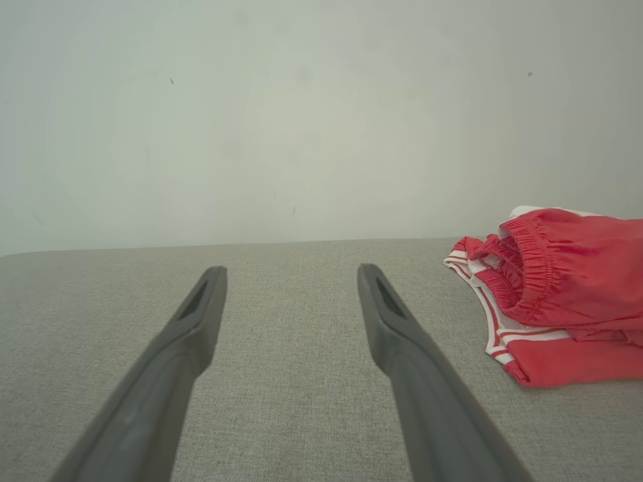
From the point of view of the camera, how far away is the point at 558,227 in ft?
0.932

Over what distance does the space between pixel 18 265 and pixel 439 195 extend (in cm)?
69.8

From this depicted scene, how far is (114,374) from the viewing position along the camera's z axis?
9.63 inches

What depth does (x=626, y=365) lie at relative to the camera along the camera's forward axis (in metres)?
0.226

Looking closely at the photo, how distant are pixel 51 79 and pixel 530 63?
0.809m

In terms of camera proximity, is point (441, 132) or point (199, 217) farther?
point (199, 217)

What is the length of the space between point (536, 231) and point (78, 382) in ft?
1.268

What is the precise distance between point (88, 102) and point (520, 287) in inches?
28.94

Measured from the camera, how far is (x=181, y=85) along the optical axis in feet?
1.876

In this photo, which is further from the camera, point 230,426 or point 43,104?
point 43,104

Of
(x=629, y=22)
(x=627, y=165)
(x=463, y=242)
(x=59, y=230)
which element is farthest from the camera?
(x=59, y=230)

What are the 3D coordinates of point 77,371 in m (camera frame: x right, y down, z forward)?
(-0.201, 0.107, 0.250)

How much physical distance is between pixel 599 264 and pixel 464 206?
15.11 inches

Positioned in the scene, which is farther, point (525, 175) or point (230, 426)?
point (525, 175)

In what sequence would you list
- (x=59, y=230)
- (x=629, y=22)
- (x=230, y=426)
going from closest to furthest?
(x=230, y=426)
(x=629, y=22)
(x=59, y=230)

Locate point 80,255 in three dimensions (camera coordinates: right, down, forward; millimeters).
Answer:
(-376, 21, 487)

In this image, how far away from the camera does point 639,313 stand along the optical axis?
0.768 feet

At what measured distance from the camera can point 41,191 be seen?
0.667 meters

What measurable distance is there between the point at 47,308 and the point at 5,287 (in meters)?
0.122

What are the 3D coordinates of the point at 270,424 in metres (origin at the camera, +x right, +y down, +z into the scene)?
(-0.033, 0.120, 0.205)

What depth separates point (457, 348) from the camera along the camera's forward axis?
0.845 feet

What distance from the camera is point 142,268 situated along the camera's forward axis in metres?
0.414

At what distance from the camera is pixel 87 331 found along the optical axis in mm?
294
